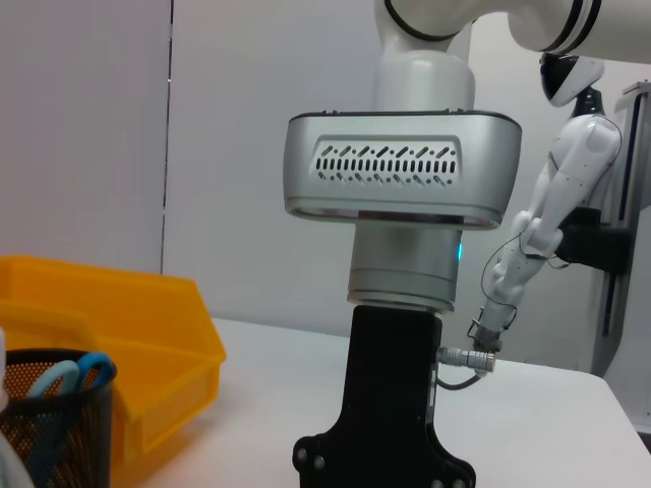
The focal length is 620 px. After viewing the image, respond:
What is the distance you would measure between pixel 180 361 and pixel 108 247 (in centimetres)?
30.2

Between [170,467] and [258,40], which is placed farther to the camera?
[258,40]

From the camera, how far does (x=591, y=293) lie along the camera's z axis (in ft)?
6.419

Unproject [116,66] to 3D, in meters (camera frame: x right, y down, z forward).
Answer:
(-0.238, -0.213, 0.736)

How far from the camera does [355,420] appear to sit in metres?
0.334

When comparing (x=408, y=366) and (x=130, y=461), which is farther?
(x=130, y=461)

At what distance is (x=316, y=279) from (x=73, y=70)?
39.2cm

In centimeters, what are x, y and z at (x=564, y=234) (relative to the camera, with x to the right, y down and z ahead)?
(74.9, -3.8, 190.7)

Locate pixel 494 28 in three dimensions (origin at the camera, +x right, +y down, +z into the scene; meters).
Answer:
(0.665, -0.824, 2.361)

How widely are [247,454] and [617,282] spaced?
5.440 feet

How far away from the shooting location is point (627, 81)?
2325mm

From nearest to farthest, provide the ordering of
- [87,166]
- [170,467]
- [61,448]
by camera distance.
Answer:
[61,448] → [170,467] → [87,166]

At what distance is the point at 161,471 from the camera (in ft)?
1.454

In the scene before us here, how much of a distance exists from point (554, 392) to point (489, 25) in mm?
2001

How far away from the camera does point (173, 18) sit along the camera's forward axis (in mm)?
834

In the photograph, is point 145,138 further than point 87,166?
Yes

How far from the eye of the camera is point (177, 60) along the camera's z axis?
841 mm

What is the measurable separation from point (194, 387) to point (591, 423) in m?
0.379

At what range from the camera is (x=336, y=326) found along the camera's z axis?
85.1 cm

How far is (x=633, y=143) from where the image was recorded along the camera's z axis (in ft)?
5.963

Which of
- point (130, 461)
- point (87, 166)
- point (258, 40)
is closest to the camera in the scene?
point (130, 461)

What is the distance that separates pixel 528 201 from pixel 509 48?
0.585 metres

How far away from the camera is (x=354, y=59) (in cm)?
79.4
